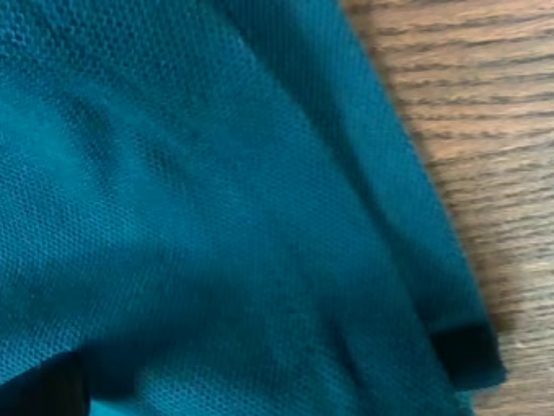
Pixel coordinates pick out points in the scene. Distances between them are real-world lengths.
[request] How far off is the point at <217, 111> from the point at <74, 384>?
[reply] 53 millimetres.
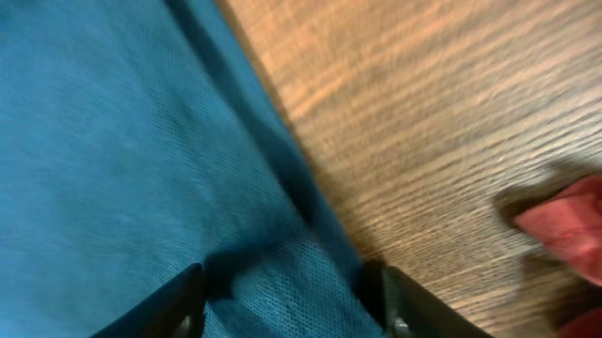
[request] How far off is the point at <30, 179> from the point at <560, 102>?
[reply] 181 millimetres.
